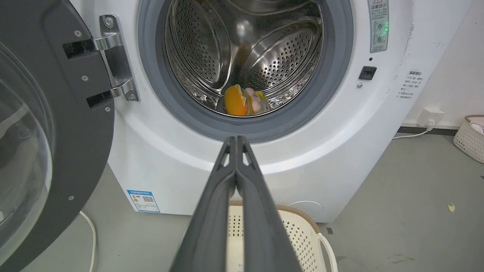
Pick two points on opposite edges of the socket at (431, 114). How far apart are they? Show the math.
Actual span ≈ 10.9 cm
Edges: (424, 126), (436, 108)
Span in the image = √((436 − 424)² + (126 − 108)²) = 22 px
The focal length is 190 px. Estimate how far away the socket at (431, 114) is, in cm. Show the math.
Depth = focal length × actual span ÷ span in the image = 190 × 10.9 ÷ 22 = 94.1 cm
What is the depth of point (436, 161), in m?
0.819
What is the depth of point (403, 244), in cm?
53.3
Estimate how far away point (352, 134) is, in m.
0.350
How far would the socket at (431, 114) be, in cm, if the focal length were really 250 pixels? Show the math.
Depth = focal length × actual span ÷ span in the image = 250 × 10.9 ÷ 22 = 123.9 cm
